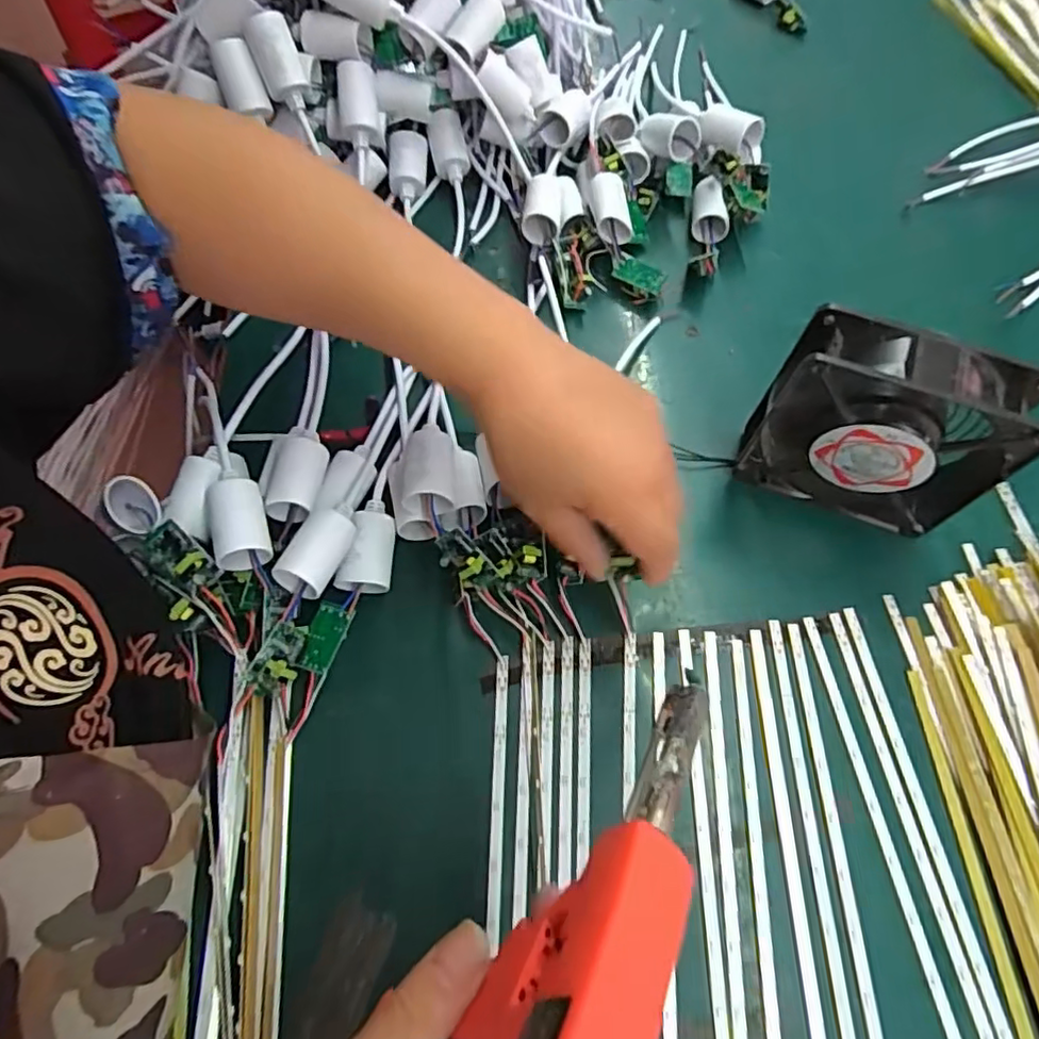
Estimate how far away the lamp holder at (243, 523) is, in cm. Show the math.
Edge pixels: (228, 476), (247, 571)
True span: about 5.1 cm
Span in pixels = sqrt((247 - 228)^2 + (571 - 476)^2) = 97 px
Focal length: about 640 px
Distance from the camera = focal length * true span / span in pixels = 640 * 5.1 / 97 = 33.6 cm
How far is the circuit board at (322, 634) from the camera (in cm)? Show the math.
Edge pixels: (339, 604), (306, 671)
True span: about 4.1 cm
Span in pixels = sqrt((339 - 306)^2 + (671 - 604)^2) = 75 px
Distance from the camera = focal length * true span / span in pixels = 640 * 4.1 / 75 = 35.0 cm
